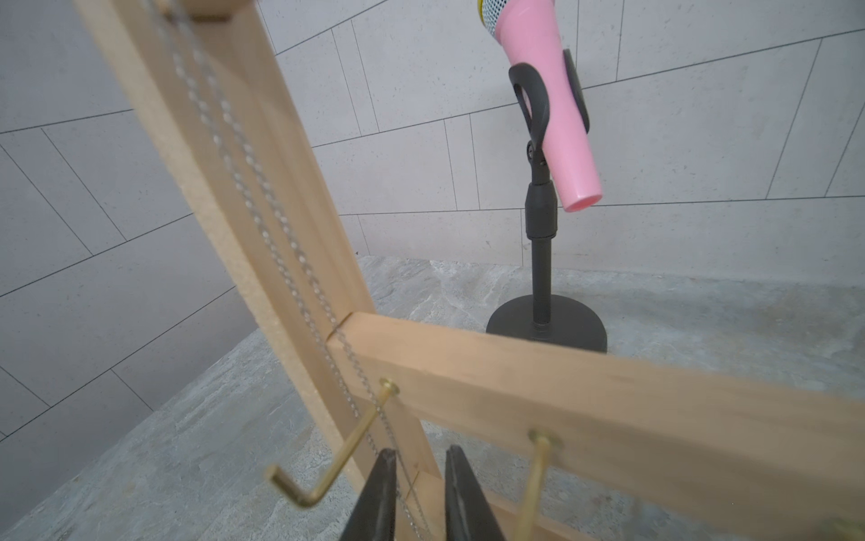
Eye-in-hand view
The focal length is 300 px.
Q: Estimate the left/right move needed to align the gripper with the brass hook seen at 533,492. Measure in mm. Just the number. Use signs: + is right.
A: 21
Q: Vertical misalignment, gripper frame, to the wooden stand seen at 743,453: how much and which way? Measure in mm. Just the number. Count down as positive.
A: -47
Q: Which side of the fingers is the black stand seen at 542,316 on, and how far over? Measure in mm. Just the number. Positive means right.
A: 121
